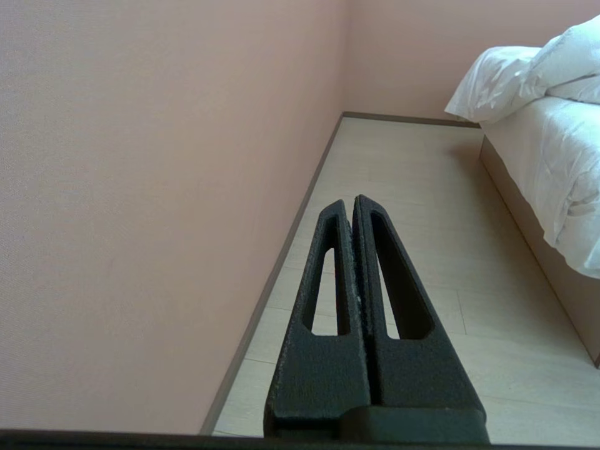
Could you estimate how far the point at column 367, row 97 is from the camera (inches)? Roughly 111.4 in.
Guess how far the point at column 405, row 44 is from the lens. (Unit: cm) Roughly 261.3 cm.
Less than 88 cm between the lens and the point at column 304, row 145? No.
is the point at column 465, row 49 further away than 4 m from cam No.
